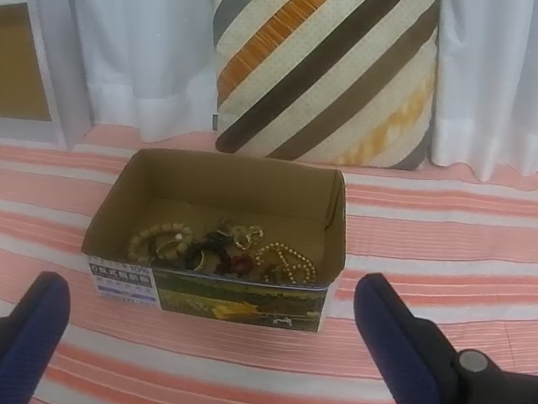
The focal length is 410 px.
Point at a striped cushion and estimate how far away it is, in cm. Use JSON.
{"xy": [323, 29], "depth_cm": 61.1}
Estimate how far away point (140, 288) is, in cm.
45.2
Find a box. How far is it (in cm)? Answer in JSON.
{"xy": [293, 200], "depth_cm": 57.5}
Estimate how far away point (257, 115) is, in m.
0.691
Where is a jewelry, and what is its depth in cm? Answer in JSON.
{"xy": [171, 248], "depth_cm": 53.4}
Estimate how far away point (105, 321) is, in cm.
45.4
